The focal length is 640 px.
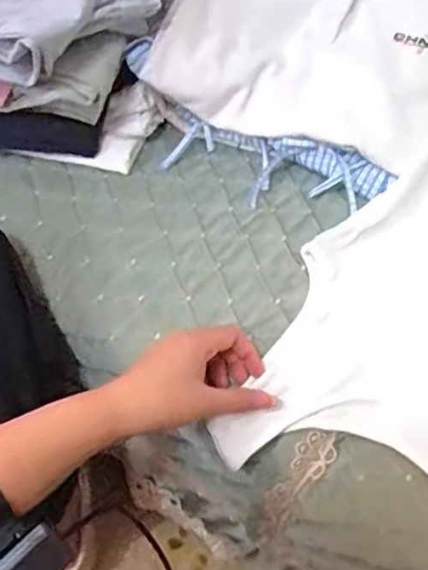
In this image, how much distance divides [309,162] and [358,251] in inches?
4.74

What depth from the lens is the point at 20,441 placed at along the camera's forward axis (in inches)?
15.72

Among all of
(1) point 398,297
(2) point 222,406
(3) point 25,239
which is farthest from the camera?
(3) point 25,239

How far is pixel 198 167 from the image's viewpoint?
2.164 feet

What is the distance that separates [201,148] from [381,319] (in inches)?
10.65

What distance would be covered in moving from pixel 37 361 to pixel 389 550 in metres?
0.334

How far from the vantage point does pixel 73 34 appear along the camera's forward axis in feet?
1.966

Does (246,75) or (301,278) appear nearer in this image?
(301,278)

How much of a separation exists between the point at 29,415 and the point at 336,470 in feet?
0.774

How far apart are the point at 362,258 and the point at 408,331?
78 millimetres

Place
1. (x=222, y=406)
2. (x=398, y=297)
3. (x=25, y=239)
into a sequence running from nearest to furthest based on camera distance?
(x=222, y=406)
(x=398, y=297)
(x=25, y=239)

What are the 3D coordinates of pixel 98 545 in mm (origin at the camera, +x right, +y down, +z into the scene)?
(-150, 337, 834)

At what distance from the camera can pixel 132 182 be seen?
64.4cm

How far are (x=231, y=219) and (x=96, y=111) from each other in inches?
7.04

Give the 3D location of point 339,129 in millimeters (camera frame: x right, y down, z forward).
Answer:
(126, -156, 637)

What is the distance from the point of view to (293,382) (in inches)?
19.96

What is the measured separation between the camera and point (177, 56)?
636mm

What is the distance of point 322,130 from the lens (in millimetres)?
643

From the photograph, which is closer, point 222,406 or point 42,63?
point 222,406

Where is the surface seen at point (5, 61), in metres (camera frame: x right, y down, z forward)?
(-0.189, -0.202, 0.574)

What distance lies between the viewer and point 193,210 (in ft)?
2.023

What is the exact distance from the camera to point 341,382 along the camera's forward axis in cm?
50.9

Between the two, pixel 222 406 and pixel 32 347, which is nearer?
pixel 222 406
